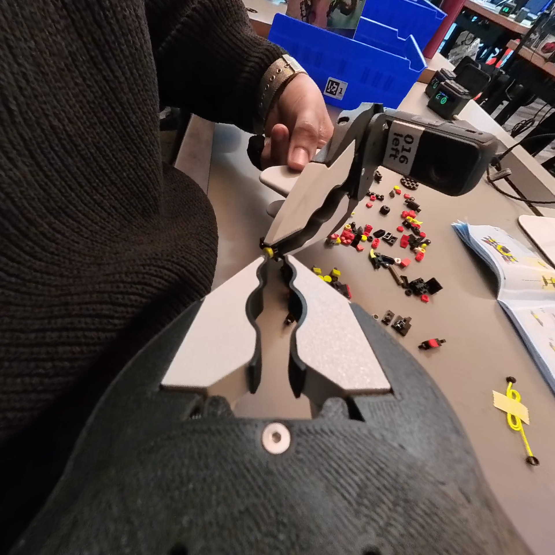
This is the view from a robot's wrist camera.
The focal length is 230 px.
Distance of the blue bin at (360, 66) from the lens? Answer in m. It's about 0.425 m away.
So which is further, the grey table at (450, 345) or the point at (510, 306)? The point at (510, 306) is further.
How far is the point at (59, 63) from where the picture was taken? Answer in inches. The camera is 4.6 in from the point at (59, 63).
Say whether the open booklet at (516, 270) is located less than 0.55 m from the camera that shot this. yes
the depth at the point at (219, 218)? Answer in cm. 27.1 cm, roughly.
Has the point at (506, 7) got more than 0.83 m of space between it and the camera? yes
